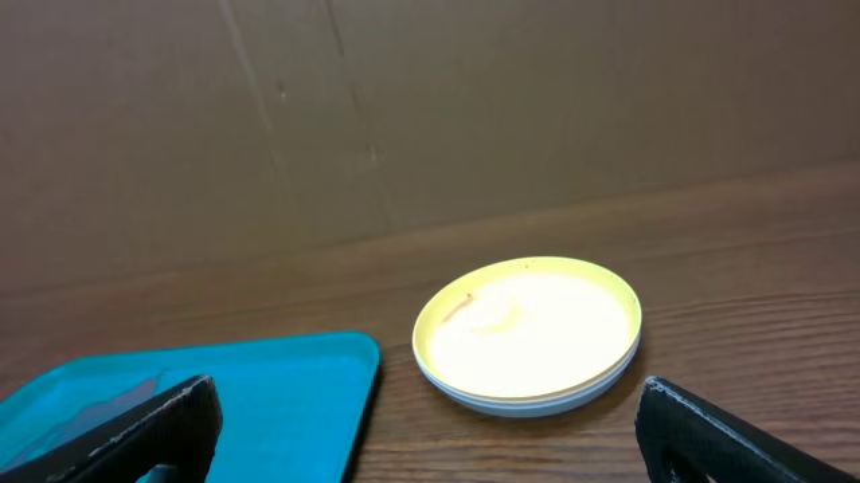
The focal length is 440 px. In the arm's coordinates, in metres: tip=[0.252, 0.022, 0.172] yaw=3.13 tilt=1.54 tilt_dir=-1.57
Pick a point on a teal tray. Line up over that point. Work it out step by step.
Teal tray: at (293, 383)
Going straight down, the gripper lands: below the image
Gap right in the image ≈ -0.167 m
Gap up in the image ≈ 0.222 m
Image right, in the arm's axes = (cos(yaw), sin(yaw)) = (cos(3.13), sin(3.13)) = (-1.000, 0.012)
Image up, in the arm's axes = (-sin(yaw), cos(yaw)) = (-0.012, -1.000)
Move = gap right · image right + gap up · image up = -0.167 · (-1.000, 0.012) + 0.222 · (-0.012, -1.000) = (0.164, -0.224) m
New position = tip + move = (0.252, 0.022) + (0.164, -0.224) = (0.416, -0.202) m
Distance to move = √(0.164² + (-0.224)²) = 0.278 m
Lined up to begin with (within 0.02 m)? 0.278 ≥ 0.02, so no
